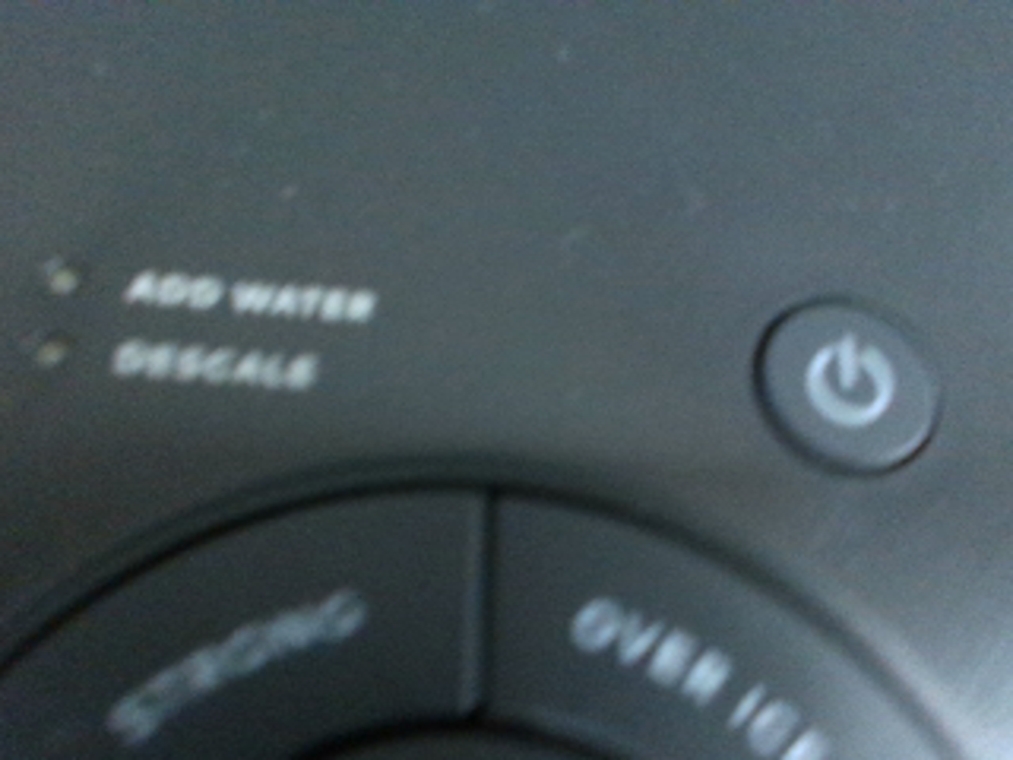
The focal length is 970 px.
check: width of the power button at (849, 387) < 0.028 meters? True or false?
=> true
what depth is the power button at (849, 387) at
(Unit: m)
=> 0.06
